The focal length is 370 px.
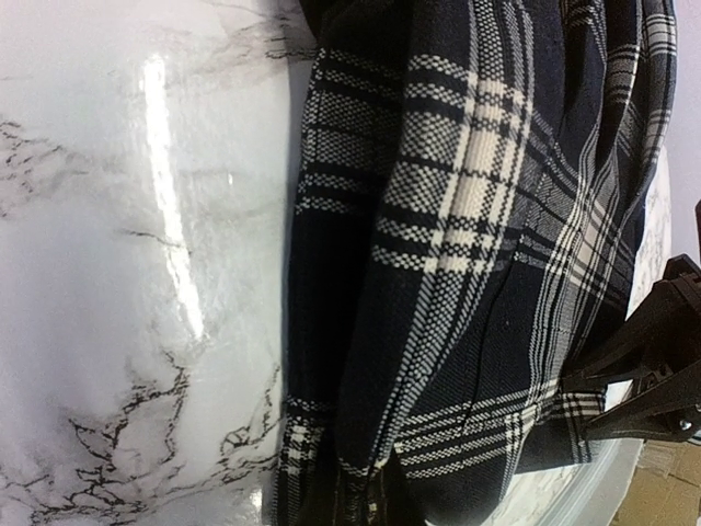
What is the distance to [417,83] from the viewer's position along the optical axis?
6.3 cm

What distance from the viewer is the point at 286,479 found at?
8.9 cm

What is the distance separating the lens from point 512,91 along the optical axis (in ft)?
0.223

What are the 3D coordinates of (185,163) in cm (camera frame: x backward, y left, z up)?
(-7.1, 3.7, 2.3)

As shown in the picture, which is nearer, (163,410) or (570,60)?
(163,410)

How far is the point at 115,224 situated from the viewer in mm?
64

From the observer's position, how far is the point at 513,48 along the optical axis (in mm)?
66

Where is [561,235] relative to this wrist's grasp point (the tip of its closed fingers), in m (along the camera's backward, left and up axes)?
(-0.031, -0.076, 0.066)

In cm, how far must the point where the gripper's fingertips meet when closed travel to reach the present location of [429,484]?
2.2

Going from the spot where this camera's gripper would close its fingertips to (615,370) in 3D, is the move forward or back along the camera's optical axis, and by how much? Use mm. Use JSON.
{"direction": "forward", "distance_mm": 53}

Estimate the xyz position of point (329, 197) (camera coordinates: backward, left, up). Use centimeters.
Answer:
(-8.2, 0.6, 1.6)

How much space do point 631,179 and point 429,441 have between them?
182mm

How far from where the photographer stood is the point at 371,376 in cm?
7.4

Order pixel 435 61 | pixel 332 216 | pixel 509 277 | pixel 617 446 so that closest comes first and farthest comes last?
pixel 435 61, pixel 332 216, pixel 509 277, pixel 617 446

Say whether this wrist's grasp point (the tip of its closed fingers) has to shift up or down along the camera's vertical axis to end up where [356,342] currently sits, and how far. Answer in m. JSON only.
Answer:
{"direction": "up", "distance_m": 0.038}

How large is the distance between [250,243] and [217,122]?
29 millimetres

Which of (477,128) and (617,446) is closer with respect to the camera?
(477,128)

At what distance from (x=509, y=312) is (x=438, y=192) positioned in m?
0.061

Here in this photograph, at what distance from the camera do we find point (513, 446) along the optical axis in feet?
0.360

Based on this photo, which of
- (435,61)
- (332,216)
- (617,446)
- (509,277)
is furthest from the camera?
(617,446)

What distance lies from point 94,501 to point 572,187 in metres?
0.180

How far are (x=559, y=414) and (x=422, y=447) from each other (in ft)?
0.317

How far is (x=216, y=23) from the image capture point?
0.230ft

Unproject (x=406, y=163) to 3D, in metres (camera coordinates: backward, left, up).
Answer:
(-0.067, -0.009, 0.020)

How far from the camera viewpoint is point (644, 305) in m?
0.150

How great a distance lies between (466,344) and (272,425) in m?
0.057

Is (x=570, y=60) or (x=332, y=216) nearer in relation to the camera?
(x=332, y=216)
